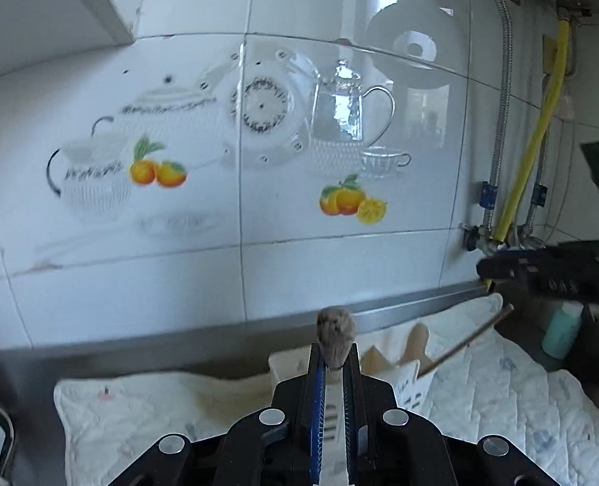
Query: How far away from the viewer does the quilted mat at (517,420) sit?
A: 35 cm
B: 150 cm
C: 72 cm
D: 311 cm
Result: A
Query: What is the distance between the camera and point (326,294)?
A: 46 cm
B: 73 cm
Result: A
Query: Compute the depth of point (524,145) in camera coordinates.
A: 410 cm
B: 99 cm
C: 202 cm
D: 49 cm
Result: D
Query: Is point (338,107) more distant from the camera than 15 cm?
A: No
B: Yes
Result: B
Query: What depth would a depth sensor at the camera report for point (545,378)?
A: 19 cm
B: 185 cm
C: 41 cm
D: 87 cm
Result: C
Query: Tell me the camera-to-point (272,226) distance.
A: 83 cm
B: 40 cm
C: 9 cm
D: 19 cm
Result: B
